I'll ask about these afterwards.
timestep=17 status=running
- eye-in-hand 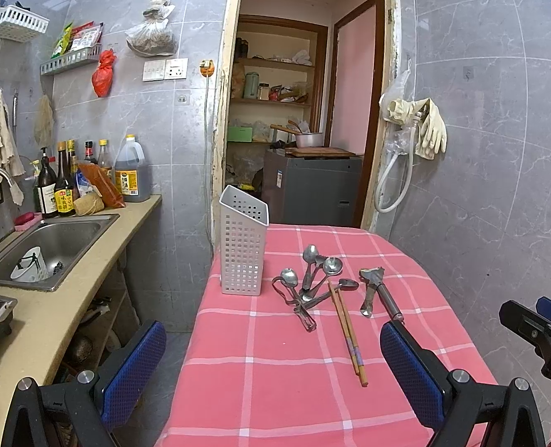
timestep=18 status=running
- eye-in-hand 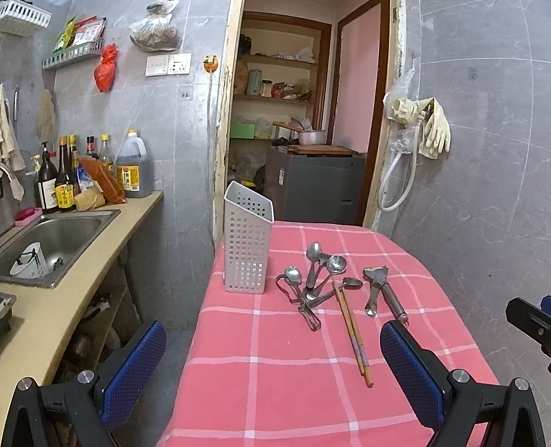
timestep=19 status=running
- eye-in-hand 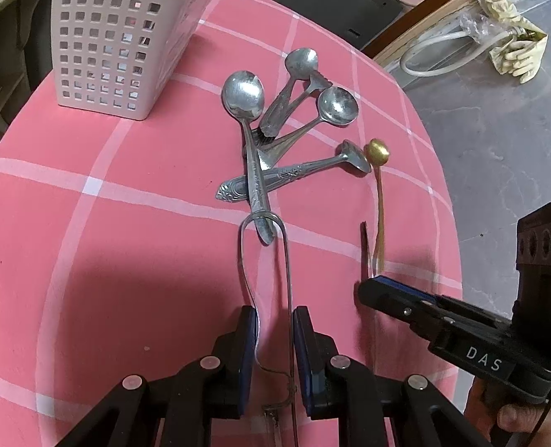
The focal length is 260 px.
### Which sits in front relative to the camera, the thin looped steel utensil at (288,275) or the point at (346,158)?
thin looped steel utensil at (288,275)

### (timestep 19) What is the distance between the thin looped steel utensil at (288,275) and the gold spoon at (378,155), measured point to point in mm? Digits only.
167

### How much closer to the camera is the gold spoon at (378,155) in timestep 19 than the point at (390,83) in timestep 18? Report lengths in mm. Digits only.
719

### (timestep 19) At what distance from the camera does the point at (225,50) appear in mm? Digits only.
198

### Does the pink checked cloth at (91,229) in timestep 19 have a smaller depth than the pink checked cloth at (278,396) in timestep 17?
yes

